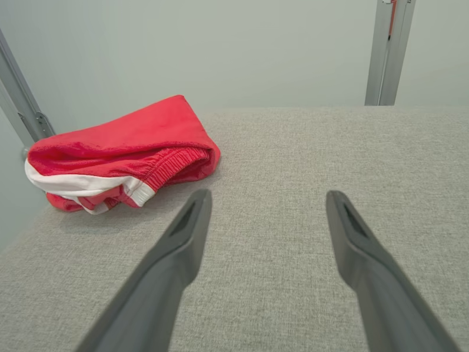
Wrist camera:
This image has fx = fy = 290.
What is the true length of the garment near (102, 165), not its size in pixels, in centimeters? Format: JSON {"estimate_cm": 14.2}
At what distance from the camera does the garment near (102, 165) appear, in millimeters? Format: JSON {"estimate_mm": 226}
